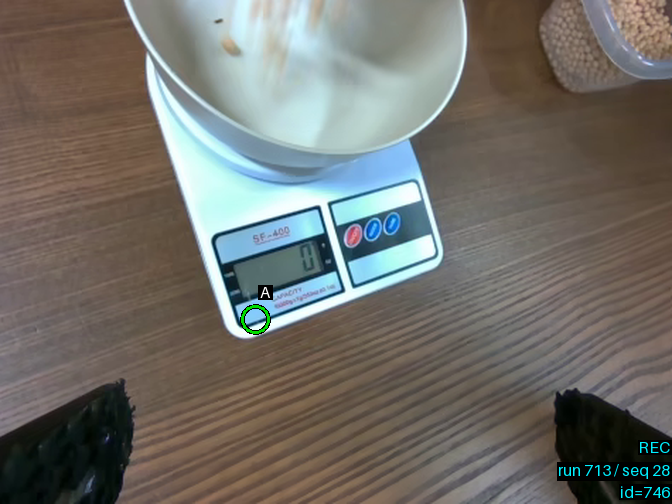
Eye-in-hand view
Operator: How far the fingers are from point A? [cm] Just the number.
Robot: 17.6
